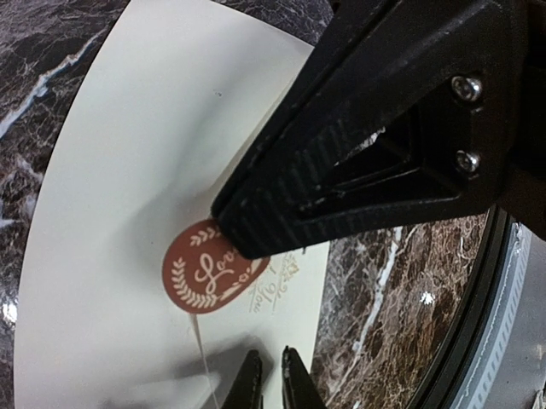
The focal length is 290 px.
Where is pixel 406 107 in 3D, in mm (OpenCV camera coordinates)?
(27, -19, 50)

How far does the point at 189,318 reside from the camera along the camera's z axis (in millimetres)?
90

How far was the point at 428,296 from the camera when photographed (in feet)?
0.483

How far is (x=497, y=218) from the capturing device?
216mm

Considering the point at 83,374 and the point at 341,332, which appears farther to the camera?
the point at 341,332

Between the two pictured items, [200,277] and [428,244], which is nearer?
[200,277]

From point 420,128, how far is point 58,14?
0.467 feet

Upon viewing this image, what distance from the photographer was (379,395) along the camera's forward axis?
0.395 ft

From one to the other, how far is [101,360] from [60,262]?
0.110 feet

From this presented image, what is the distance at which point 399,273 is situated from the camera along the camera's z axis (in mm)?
138

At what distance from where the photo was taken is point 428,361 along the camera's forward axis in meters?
0.141

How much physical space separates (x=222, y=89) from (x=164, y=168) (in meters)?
0.040

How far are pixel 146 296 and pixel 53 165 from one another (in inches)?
2.08

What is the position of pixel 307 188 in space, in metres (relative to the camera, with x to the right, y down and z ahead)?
(0.009, -0.004, 0.060)

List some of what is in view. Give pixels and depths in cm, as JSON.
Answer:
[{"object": "round brown-red sticker", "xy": [204, 274], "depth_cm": 7.0}]

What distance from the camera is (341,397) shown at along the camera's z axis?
0.110 m

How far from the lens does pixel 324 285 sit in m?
0.116

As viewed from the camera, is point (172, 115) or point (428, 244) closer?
point (172, 115)
